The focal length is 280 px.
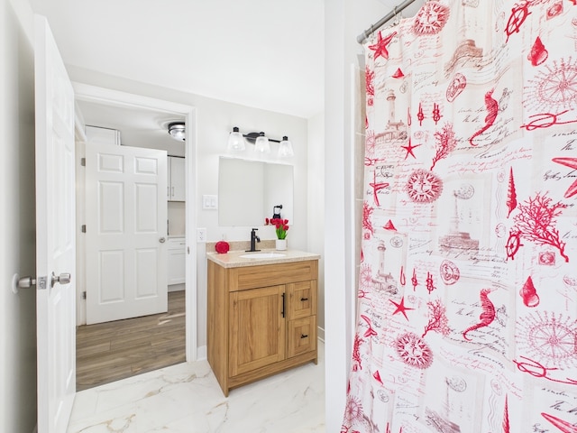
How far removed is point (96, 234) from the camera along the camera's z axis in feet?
9.79

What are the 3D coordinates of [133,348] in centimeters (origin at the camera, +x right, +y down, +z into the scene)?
(-137, 117, 246)

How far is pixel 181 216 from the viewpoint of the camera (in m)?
4.50

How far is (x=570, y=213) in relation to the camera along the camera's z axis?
645 millimetres

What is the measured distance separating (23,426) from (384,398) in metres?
1.55

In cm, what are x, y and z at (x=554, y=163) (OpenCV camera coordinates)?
(64, -13, 67)

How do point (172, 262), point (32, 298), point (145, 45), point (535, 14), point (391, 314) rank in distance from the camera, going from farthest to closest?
point (172, 262)
point (145, 45)
point (32, 298)
point (391, 314)
point (535, 14)

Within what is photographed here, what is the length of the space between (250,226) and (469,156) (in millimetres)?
1986

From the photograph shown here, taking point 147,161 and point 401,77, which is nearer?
point 401,77

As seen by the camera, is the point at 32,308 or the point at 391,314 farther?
the point at 32,308

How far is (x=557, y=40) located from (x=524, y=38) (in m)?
0.07

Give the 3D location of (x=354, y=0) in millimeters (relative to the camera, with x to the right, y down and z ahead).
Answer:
(281, -916, 1183)

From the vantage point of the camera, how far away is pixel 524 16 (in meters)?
0.72

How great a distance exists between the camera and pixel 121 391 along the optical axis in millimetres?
1860

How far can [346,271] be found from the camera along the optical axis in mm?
1179

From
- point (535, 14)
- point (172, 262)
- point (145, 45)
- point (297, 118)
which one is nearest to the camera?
point (535, 14)

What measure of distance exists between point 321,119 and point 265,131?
0.55 m

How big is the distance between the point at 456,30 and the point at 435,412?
121cm

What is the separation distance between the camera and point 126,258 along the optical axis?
3.14 meters

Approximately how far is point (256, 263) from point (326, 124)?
105 centimetres

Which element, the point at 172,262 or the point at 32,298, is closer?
the point at 32,298

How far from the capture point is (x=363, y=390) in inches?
42.6

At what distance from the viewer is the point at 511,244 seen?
2.43 feet
